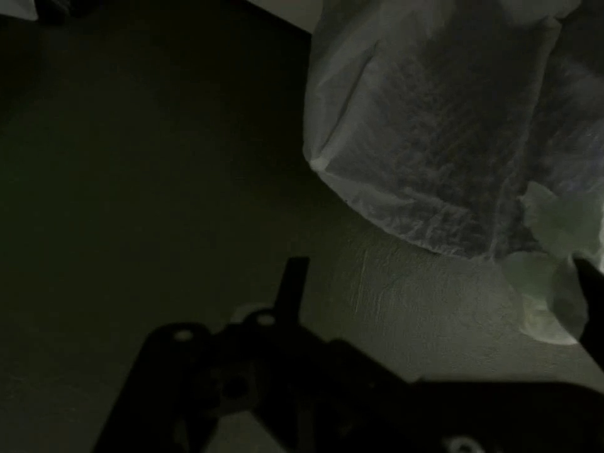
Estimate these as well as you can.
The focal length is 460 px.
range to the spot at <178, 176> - 0.455 m
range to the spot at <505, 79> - 0.392 m
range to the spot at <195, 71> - 0.492 m
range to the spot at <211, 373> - 0.112 m
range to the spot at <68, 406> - 0.385 m
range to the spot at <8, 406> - 0.376 m
